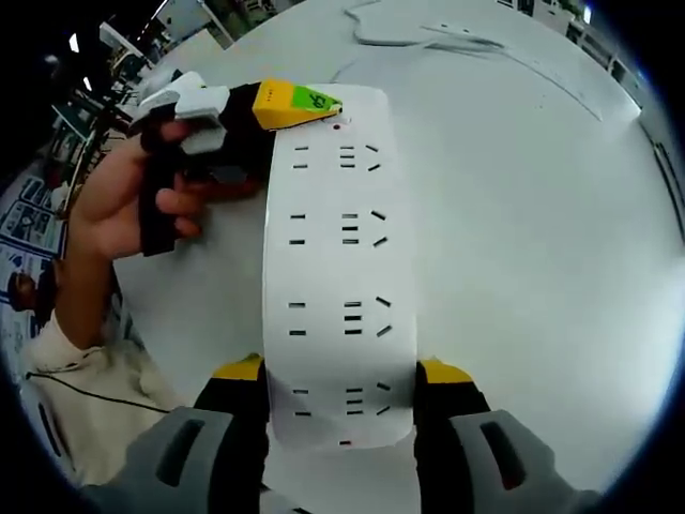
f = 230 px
Query: Next: depth of the surface at x=244, y=233 minus depth of the surface at x=483, y=237. Give it in cm. Number only.
Result: 4.2
Query: Tell me the distance from the viewpoint to the surface at x=283, y=327. Give it in cm. Number only.
Result: 9.4
Query: What distance separates the surface at x=497, y=153 from the camera in cm? Number only.
Result: 12.8
Query: Tell me the distance from the viewpoint to the surface at x=459, y=350. Give it in cm. Number only.
Result: 11.4
Query: Find the distance between the surface at x=497, y=153 and the surface at x=483, y=237. Give it in cm. Number only.
Result: 7.3
Query: depth from camera for the surface at x=298, y=394
Give it in cm. Number only.
Result: 8.8
Query: What's the spatial distance between the surface at x=283, y=327 and the surface at x=459, y=350 in cm? Number only.
Result: 10.2
